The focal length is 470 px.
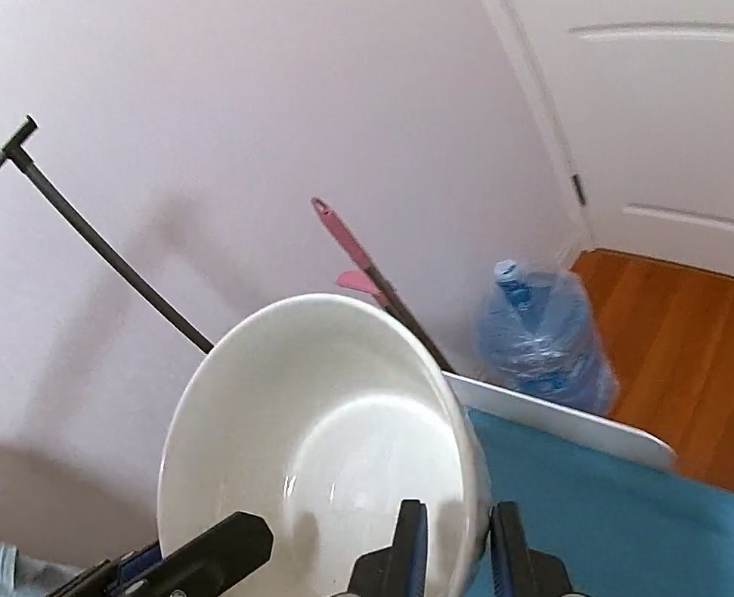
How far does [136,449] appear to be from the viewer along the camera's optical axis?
0.675 m

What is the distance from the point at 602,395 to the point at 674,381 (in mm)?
217

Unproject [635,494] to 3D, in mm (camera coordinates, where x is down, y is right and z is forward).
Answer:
(112, 158, 225)

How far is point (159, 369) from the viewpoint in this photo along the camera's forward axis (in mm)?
695

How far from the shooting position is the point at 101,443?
63.6 centimetres

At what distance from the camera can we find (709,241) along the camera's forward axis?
3.409ft

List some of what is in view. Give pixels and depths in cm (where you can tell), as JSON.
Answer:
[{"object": "white panelled door", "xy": [695, 95], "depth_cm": 79.6}, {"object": "large blue water bottle", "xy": [537, 345]}, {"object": "wooden floor", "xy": [703, 337], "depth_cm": 97.3}, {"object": "worktop", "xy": [574, 417], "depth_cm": 26.4}]

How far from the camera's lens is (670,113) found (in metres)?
0.881

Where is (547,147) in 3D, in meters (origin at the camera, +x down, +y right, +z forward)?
(-0.450, 0.488, 1.217)

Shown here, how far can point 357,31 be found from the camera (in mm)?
800

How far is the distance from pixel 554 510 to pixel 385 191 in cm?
75.6

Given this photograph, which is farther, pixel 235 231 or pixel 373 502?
pixel 235 231

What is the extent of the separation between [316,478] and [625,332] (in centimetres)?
118.5

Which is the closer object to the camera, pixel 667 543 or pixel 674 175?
pixel 667 543

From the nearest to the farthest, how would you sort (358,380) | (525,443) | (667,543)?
(358,380)
(667,543)
(525,443)

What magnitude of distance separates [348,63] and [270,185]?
27.9 cm

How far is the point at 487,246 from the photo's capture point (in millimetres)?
1132

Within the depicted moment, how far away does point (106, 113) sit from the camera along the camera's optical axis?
57.8 centimetres
